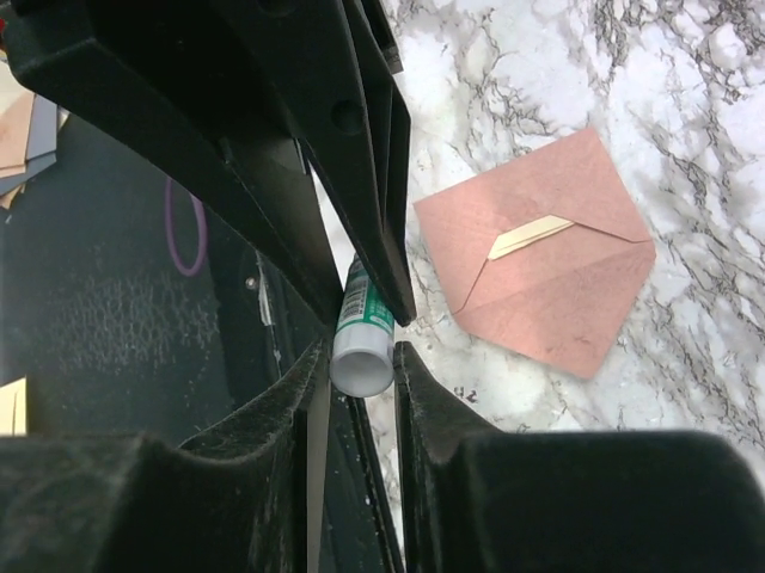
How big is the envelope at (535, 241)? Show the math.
True size ≈ 19.1 cm
Edges: (502, 164), (594, 374)
Apparent size = sqrt((594 - 502)^2 + (374 - 164)^2) = 229 px
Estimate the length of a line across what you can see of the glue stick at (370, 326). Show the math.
True size ≈ 1.7 cm
Edges: (337, 326), (392, 327)
Apparent size = sqrt((392 - 337)^2 + (327 - 326)^2) = 55 px
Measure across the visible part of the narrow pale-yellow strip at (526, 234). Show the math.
True size ≈ 6.3 cm
Edges: (491, 250), (564, 218)
Apparent size = sqrt((564 - 491)^2 + (250 - 218)^2) = 80 px
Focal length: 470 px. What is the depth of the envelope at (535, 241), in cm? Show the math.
Depth = focal length * true size / apparent size = 470 * 19.1 / 229 = 39.2 cm
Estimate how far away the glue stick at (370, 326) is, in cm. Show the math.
Depth = focal length * true size / apparent size = 470 * 1.7 / 55 = 14.5 cm
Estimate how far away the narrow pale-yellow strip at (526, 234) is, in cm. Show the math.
Depth = focal length * true size / apparent size = 470 * 6.3 / 80 = 37.0 cm
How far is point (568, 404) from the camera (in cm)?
35.5
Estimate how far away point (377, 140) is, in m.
0.145
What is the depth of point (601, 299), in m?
0.350
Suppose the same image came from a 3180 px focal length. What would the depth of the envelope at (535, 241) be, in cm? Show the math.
Depth = focal length * true size / apparent size = 3180 * 19.1 / 229 = 265.2 cm
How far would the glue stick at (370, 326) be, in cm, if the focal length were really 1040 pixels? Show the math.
Depth = focal length * true size / apparent size = 1040 * 1.7 / 55 = 32.1 cm
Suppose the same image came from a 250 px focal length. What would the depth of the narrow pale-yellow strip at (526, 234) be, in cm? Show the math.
Depth = focal length * true size / apparent size = 250 * 6.3 / 80 = 19.7 cm
